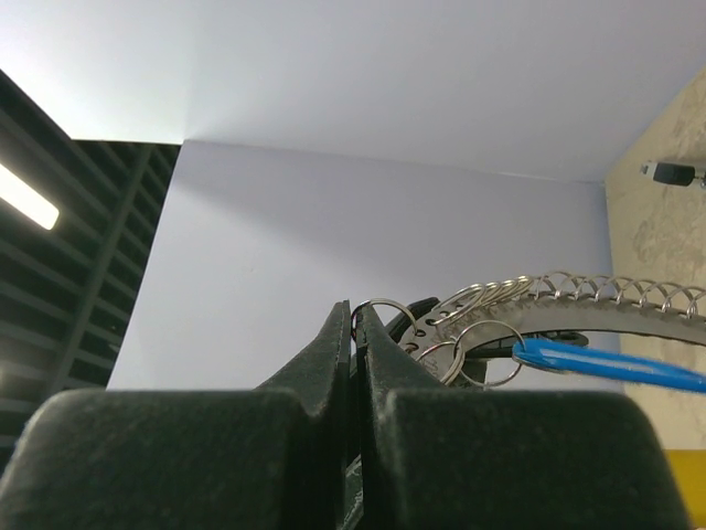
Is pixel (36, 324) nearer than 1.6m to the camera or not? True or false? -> false
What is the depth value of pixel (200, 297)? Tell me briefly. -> The estimated depth of pixel (200, 297) from the camera is 0.84m.
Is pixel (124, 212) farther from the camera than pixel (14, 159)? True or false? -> true
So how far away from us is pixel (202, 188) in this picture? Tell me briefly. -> Pixel (202, 188) has a depth from the camera of 0.92m.
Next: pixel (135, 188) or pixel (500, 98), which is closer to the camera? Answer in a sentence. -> When pixel (135, 188) and pixel (500, 98) are compared by distance to the camera, the closer is pixel (500, 98).
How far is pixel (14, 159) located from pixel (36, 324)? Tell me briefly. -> The distance of pixel (14, 159) from pixel (36, 324) is about 0.78m.
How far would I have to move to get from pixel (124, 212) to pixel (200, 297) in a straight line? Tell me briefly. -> Taking depth into account, pixel (124, 212) and pixel (200, 297) are 1.92m apart.
